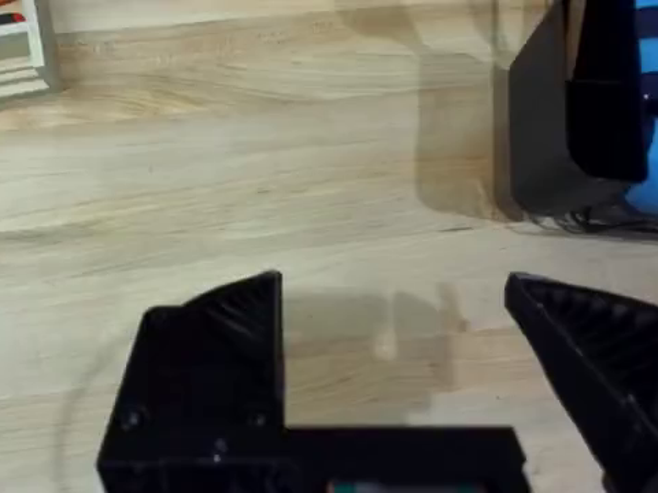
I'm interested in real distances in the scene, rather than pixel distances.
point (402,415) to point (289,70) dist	33.0 cm
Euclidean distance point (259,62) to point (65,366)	32.4 cm
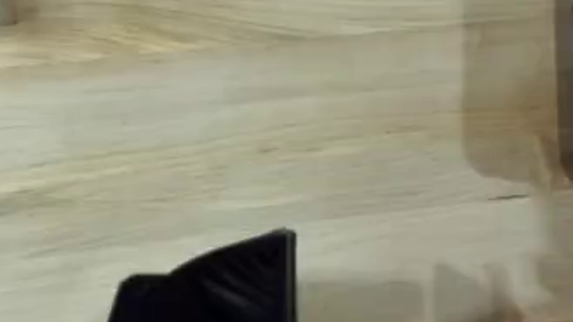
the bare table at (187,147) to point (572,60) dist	30.1 cm
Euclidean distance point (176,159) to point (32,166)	9.9 cm
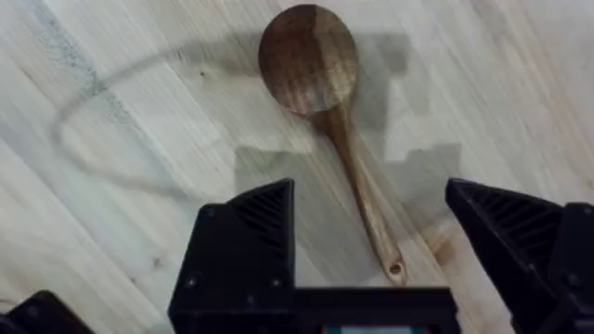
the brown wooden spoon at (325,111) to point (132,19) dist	15.9 cm
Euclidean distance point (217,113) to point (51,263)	18.8 cm
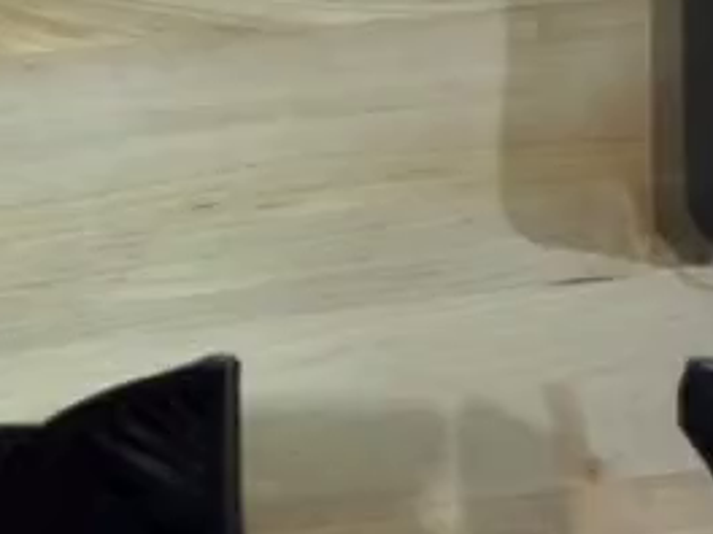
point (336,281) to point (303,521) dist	10.8 cm
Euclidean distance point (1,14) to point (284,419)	23.4 cm
